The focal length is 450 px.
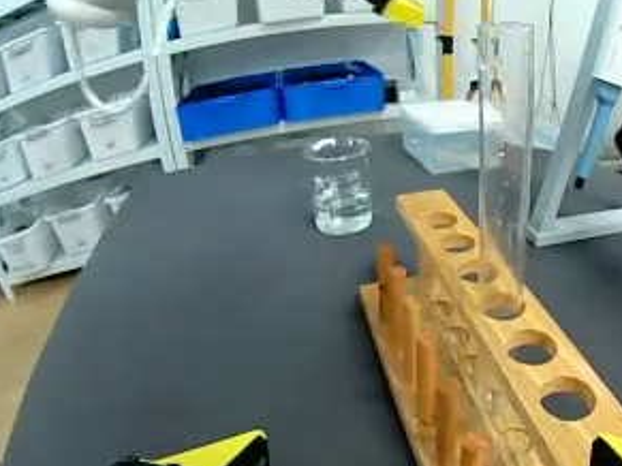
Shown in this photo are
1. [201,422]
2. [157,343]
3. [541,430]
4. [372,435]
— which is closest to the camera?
[541,430]

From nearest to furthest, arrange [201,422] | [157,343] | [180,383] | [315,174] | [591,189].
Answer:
[201,422] → [180,383] → [157,343] → [315,174] → [591,189]

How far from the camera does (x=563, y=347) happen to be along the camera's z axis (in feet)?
0.516

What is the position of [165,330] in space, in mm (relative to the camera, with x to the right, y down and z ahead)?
(-125, 76, 361)

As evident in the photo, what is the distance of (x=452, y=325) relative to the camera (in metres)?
0.285

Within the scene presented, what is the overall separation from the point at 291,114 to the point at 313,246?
1.439 m

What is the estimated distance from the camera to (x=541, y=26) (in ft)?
7.036

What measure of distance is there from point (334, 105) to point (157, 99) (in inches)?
29.25

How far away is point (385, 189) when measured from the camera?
21.06 inches

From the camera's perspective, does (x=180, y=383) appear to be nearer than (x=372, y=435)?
No

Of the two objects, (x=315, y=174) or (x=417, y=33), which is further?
(x=417, y=33)

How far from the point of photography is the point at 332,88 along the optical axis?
5.721 ft

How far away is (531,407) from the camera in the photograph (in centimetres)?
13.8

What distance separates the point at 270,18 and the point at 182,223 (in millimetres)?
1350

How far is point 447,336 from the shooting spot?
280 mm

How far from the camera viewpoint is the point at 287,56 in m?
2.222

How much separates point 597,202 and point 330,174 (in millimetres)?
303

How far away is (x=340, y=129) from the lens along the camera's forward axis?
2.119 m

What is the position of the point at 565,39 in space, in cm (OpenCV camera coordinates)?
(140.5, -120.0, 218.4)

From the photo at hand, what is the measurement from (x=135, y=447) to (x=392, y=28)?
7.647 ft

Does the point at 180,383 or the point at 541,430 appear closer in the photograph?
the point at 541,430

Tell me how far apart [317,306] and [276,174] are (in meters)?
0.324

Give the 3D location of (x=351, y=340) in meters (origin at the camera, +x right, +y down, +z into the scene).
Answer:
(0.027, 0.076, 0.312)
